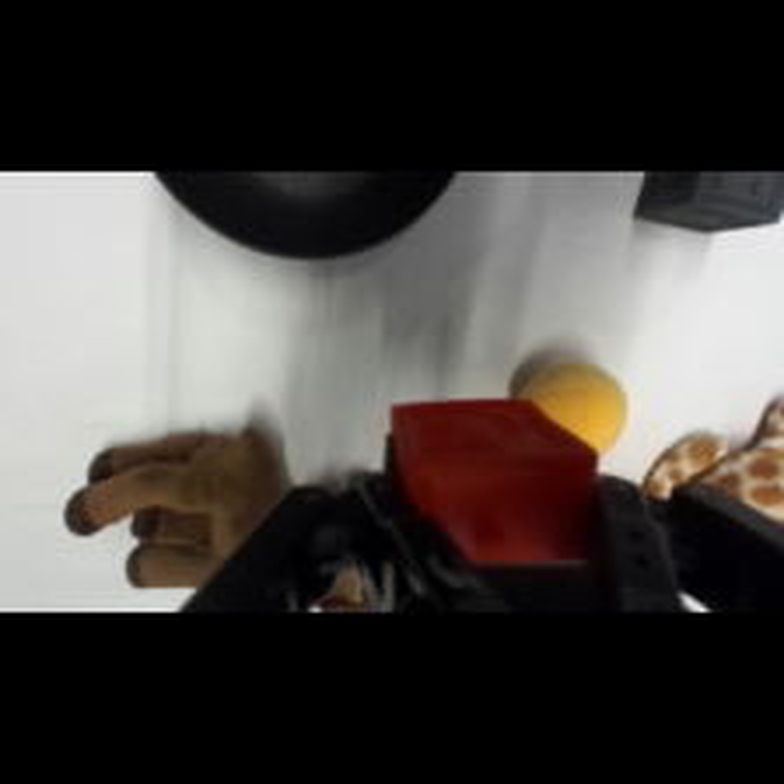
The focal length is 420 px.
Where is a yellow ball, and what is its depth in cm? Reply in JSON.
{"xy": [586, 400], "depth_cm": 26.1}
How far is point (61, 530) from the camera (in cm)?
31.6
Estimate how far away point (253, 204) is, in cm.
25.6
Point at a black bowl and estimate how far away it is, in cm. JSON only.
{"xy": [278, 215], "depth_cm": 25.8}
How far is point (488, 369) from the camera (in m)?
0.308
